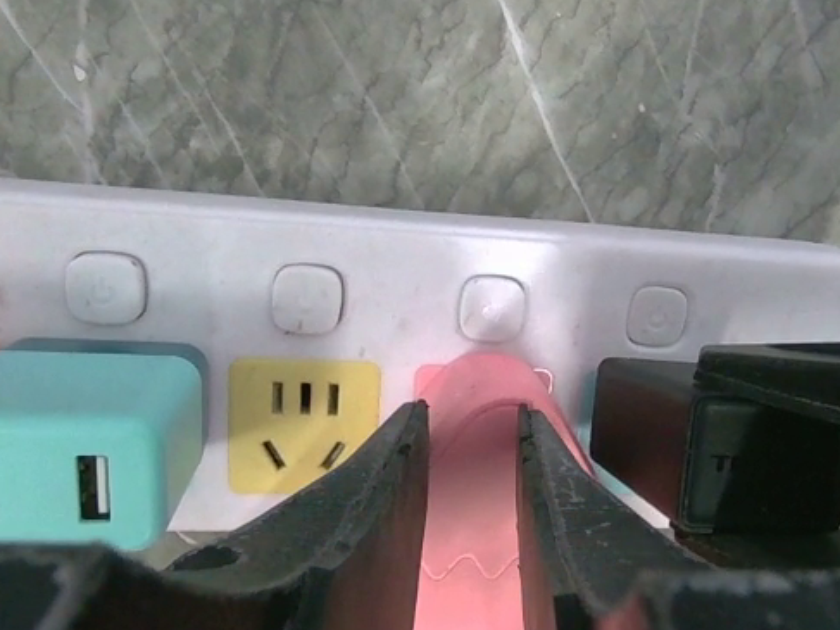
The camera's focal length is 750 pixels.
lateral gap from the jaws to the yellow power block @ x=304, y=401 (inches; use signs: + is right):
-1.6
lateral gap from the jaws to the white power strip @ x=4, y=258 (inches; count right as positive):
-3.8
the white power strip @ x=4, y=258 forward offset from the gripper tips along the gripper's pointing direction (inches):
1.0
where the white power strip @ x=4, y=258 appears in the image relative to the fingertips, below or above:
above
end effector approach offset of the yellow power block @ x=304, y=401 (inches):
0.6
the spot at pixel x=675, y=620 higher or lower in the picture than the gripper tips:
lower
